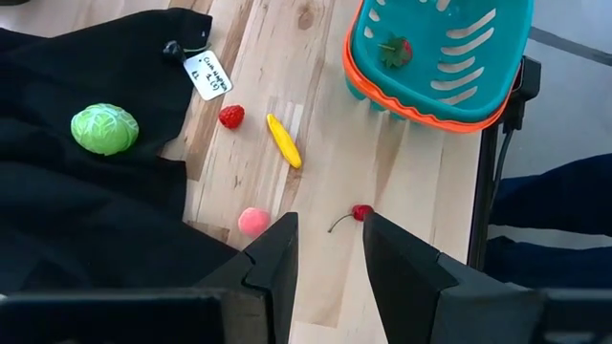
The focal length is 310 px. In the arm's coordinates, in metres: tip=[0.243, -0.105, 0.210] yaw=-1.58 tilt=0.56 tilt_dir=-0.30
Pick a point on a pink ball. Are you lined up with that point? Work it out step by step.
Pink ball: at (253, 220)
Where the gripper would land: (280, 232)
Offset right in the picture ≈ -0.028 m
Offset up in the picture ≈ 0.013 m
Picture right, in the arm's axes = (cos(yaw), sin(yaw)) = (cos(-1.58), sin(-1.58)) = (-0.009, -1.000)
Picture up, in the arm's axes = (-sin(yaw), cos(yaw)) = (1.000, -0.009)
Move = offset right × picture right + offset up × picture up = -0.028 × (-0.009, -1.000) + 0.013 × (1.000, -0.009) = (0.013, 0.028) m
Target = tip + move = (0.243, -0.105) + (0.013, 0.028) = (0.256, -0.077) m
Length of the move = √(0.013² + 0.028²) = 0.031 m
Lined up (within 0.02 m)? 0.031 ≥ 0.02, so no
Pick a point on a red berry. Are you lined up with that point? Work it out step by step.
Red berry: at (232, 114)
Where the gripper would land: (280, 232)
Offset right in the picture ≈ -0.054 m
Offset up in the picture ≈ 0.122 m
Picture right, in the arm's axes = (cos(yaw), sin(yaw)) = (cos(-1.58), sin(-1.58)) = (-0.009, -1.000)
Picture up, in the arm's axes = (-sin(yaw), cos(yaw)) = (1.000, -0.009)
Move = offset right × picture right + offset up × picture up = -0.054 × (-0.009, -1.000) + 0.122 × (1.000, -0.009) = (0.122, 0.053) m
Target = tip + move = (0.243, -0.105) + (0.122, 0.053) = (0.365, -0.052) m
Length of the move = √(0.122² + 0.053²) = 0.133 m
Lined up (within 0.02 m)? 0.133 ≥ 0.02, so no
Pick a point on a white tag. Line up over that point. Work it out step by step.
White tag: at (211, 80)
Where the gripper would land: (280, 232)
Offset right in the picture ≈ -0.080 m
Offset up in the picture ≈ 0.164 m
Picture right, in the arm's axes = (cos(yaw), sin(yaw)) = (cos(-1.58), sin(-1.58)) = (-0.009, -1.000)
Picture up, in the arm's axes = (-sin(yaw), cos(yaw)) = (1.000, -0.009)
Move = offset right × picture right + offset up × picture up = -0.080 × (-0.009, -1.000) + 0.164 × (1.000, -0.009) = (0.165, 0.079) m
Target = tip + move = (0.243, -0.105) + (0.165, 0.079) = (0.408, -0.026) m
Length of the move = √(0.165² + 0.079²) = 0.183 m
Lined up already (within 0.02 m)? 0.183 ≥ 0.02, so no
